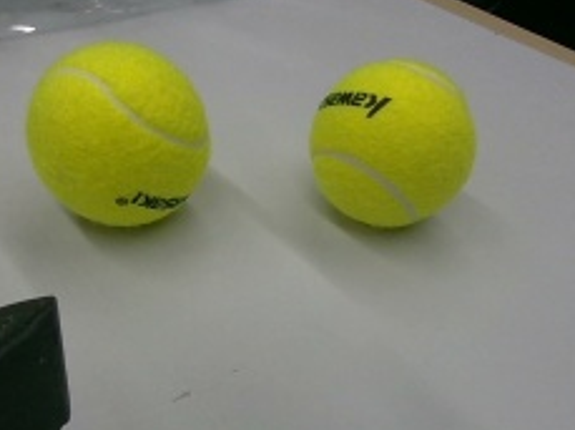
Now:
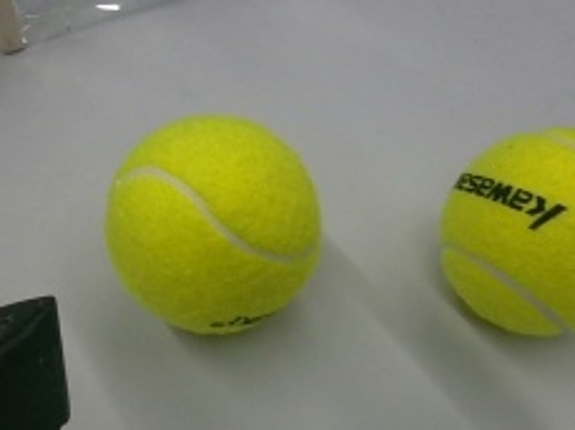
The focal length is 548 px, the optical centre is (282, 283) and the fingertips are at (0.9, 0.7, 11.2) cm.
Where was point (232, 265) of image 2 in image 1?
[131, 136]
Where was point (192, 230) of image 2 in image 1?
[97, 107]
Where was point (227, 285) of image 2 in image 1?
[128, 155]
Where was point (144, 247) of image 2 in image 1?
[58, 125]
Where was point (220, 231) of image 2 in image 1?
[120, 108]
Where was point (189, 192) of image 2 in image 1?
[95, 80]
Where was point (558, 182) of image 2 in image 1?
[385, 83]
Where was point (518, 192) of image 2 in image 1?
[357, 94]
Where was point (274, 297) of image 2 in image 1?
[169, 177]
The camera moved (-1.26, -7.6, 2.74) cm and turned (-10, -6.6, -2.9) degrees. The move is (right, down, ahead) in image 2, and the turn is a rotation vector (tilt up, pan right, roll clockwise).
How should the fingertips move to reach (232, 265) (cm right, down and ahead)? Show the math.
In image 1: (131, 136)
Lens distortion: small
Corrected for the turn = (131, 136) rotated by (10, 6.6, 2.9) degrees = (200, 26)
Disparity in y = 26 - 265 = -239 px
Pixels from centre = 26 - 283 = -257 px
Depth = (focal length · move down - pixels from centre · move ahead) / disparity = (548 · (-7.6) - (-257) · 2.74) / (-239) = (-4164.8 - (-704.18)) / (-239) = -3460.62 / (-239) = 14.5 cm
Right of the camera = (x - centre x) · depth / focal length = (232 - 282) · 14.5 / 548 = -1.3 cm
Down from the camera = (y - centre y) · depth / focal length = (265 - 283) · 14.5 / 548 = -0.5 cm
From the fingertips = (right, down, depth) - fingertips = (-1.3, -0.5, 14.5) - (0.9, 0.7, 11.2) = (-2.2, -1.2, 3.3) cm
Between the fingers? no
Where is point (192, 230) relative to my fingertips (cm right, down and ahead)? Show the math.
In image 1: (97, 107)
Lens distortion: small
Corrected for the turn = (97, 107) rotated by (10, 6.6, 2.9) degrees = (166, -7)
Disparity in y = -7 - 230 = -237 px
Pixels from centre = -7 - 283 = -290 px
Depth = (focal length · move down - pixels from centre · move ahead) / disparity = (548 · (-7.6) - (-290) · 2.74) / (-237) = (-4164.8 - (-794.6)) / (-237) = -3370.2 / (-237) = 14.2 cm
Right of the camera = (x - centre x) · depth / focal length = (192 - 282) · 14.2 / 548 = -2.3 cm
Down from the camera = (y - centre y) · depth / focal length = (230 - 283) · 14.2 / 548 = -1.4 cm
From the fingertips = (right, down, depth) - fingertips = (-2.3, -1.4, 14.2) - (0.9, 0.7, 11.2) = (-3.2, -2.1, 3.0) cm
Between the fingers? no
